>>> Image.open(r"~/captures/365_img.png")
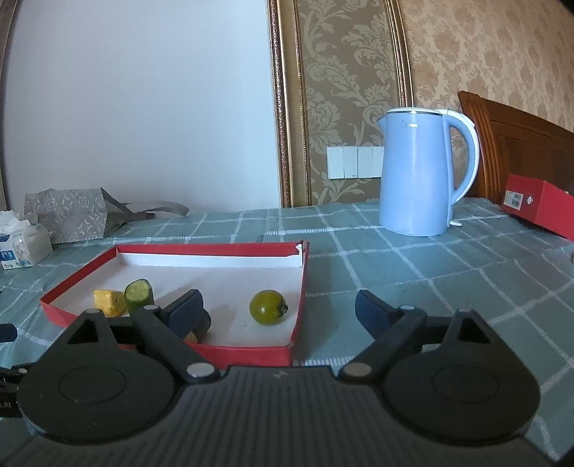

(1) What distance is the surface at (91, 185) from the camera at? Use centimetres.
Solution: 78.1
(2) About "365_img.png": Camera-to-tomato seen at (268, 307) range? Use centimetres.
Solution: 24.0
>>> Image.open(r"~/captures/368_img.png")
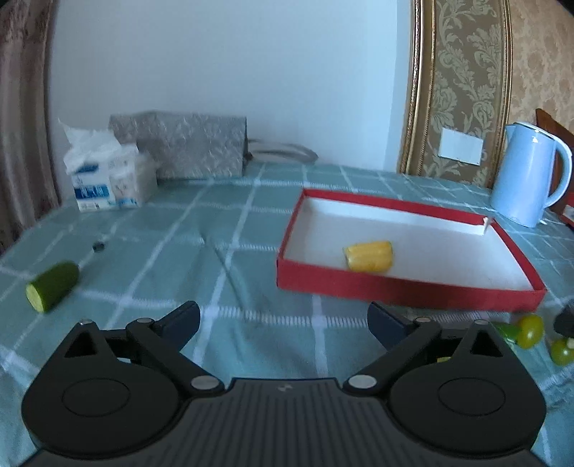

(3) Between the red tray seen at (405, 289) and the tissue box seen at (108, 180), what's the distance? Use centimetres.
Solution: 42.6
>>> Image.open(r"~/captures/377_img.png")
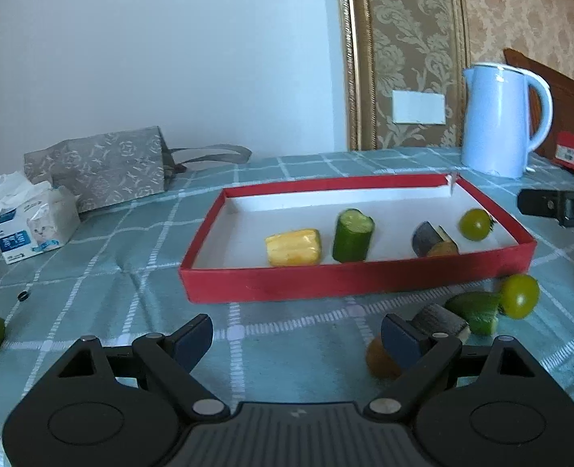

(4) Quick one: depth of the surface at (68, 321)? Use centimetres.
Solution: 21.6
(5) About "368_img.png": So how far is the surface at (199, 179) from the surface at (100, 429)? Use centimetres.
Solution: 50.0
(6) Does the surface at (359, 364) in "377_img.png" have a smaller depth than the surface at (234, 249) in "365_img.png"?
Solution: Yep.
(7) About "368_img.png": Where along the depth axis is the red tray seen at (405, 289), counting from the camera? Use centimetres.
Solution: 21.8
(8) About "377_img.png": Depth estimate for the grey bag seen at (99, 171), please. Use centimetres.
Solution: 44.6
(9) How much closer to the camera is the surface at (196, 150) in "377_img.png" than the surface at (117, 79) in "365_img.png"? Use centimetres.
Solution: 9.4
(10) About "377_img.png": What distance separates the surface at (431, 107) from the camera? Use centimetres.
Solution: 71.9
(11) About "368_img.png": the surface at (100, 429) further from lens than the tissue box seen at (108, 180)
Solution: Nope.
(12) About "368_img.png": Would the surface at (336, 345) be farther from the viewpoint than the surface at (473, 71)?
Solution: Nope.
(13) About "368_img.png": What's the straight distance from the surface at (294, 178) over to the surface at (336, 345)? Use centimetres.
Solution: 38.7
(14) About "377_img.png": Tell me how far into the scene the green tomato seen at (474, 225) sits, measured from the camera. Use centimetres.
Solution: 26.8
